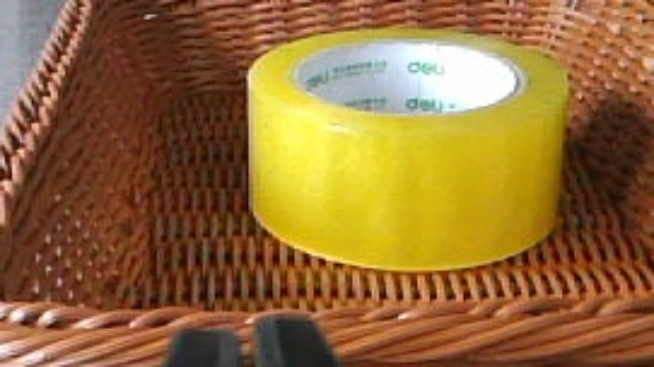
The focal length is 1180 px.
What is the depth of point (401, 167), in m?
0.376
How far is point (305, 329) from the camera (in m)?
0.106
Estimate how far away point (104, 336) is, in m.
0.250
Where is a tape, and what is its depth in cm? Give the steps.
Pixel: (404, 143)
Opposite edges: (249, 148), (561, 148)
Size in pixels = 561 - 249 = 312 px
Actual size ≈ 10.7 cm
Distance = focal length * actual size / size in pixels = 1180 * 10.7 / 312 = 40.5 cm
